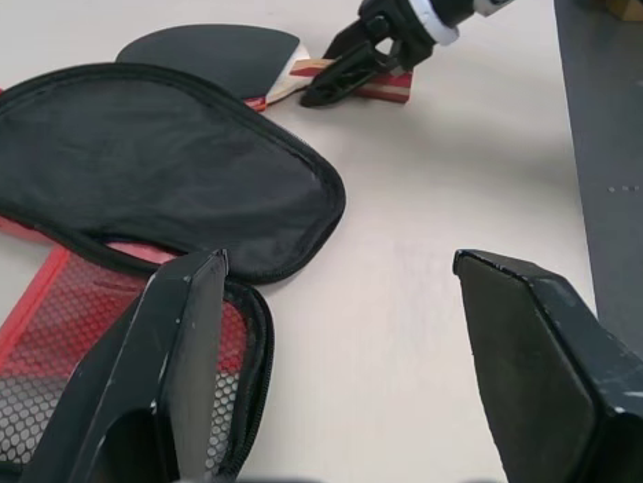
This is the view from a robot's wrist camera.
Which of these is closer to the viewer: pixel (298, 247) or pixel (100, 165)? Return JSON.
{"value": "pixel (298, 247)"}
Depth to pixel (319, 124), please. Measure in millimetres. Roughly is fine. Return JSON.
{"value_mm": 415}
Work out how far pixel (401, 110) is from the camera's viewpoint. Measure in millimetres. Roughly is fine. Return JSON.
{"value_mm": 438}
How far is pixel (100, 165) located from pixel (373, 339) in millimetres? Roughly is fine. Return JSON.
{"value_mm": 217}
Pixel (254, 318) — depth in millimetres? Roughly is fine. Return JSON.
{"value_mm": 255}
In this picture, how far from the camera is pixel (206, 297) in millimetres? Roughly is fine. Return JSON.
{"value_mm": 84}
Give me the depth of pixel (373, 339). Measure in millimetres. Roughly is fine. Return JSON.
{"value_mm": 268}
